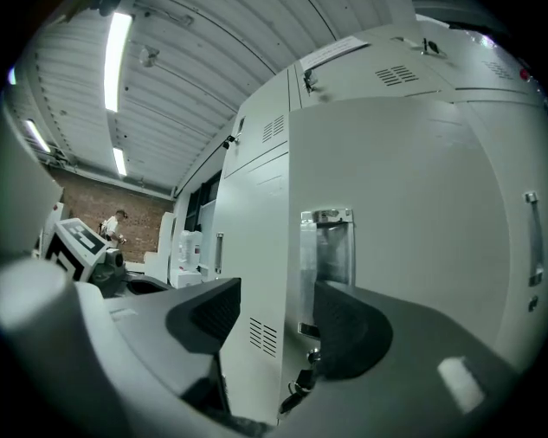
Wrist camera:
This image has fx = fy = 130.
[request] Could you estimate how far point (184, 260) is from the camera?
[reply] In this image, the depth of point (184, 260) is roughly 1268 mm.
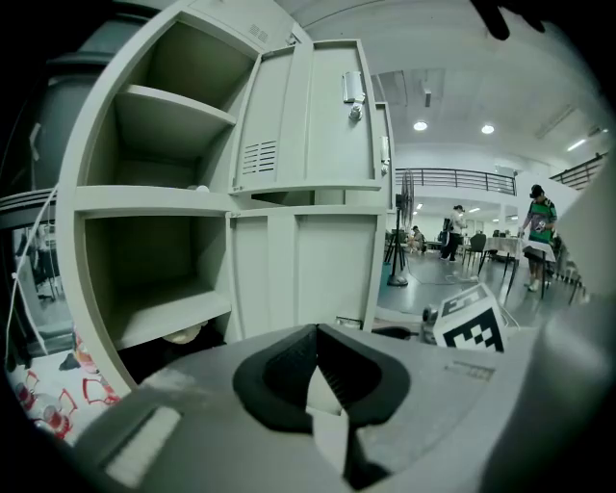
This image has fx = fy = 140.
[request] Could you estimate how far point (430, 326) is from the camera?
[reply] In this image, the depth of point (430, 326) is roughly 138 mm.
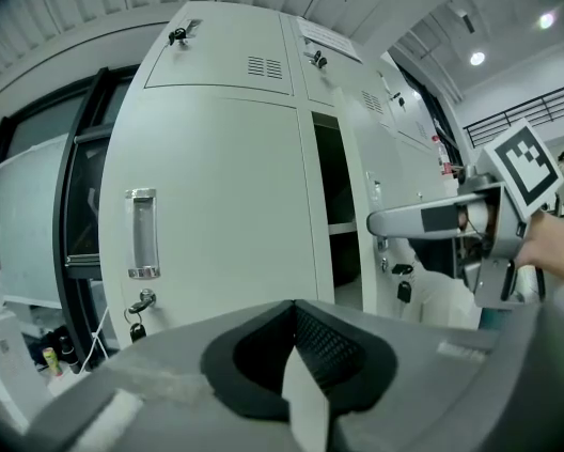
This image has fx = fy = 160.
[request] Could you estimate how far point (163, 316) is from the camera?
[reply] In this image, the depth of point (163, 316) is roughly 157 mm.
